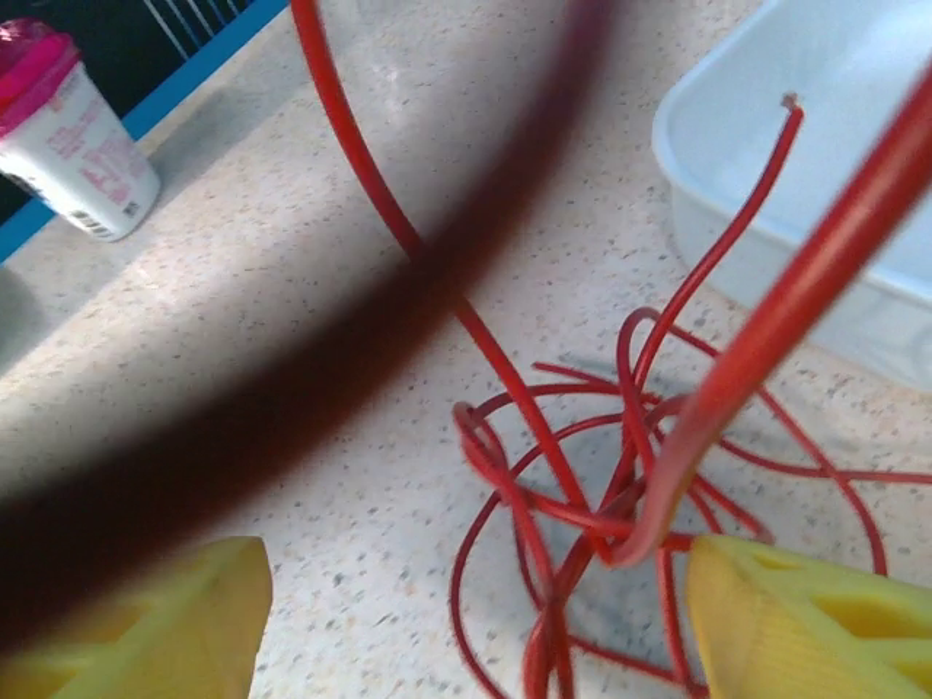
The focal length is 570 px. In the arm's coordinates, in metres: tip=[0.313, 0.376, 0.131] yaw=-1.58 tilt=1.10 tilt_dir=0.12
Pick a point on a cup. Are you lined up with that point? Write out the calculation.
Cup: at (73, 131)
Where the gripper would land if lowered straight down: (567, 663)
Offset right in the picture ≈ -0.250 m
Offset up in the picture ≈ 0.275 m
Picture right, in the arm's axes = (cos(yaw), sin(yaw)) = (cos(-1.58), sin(-1.58)) = (-0.009, -1.000)
Picture up, in the arm's axes = (-sin(yaw), cos(yaw)) = (1.000, -0.009)
Move = offset right · picture right + offset up · picture up = -0.250 · (-0.009, -1.000) + 0.275 · (1.000, -0.009) = (0.277, 0.248) m
Goal = tip + move = (0.313, 0.376) + (0.277, 0.248) = (0.590, 0.624) m
Distance to move = √(0.277² + 0.248²) = 0.372 m
Lined up (within 0.02 m)? 0.372 ≥ 0.02, so no
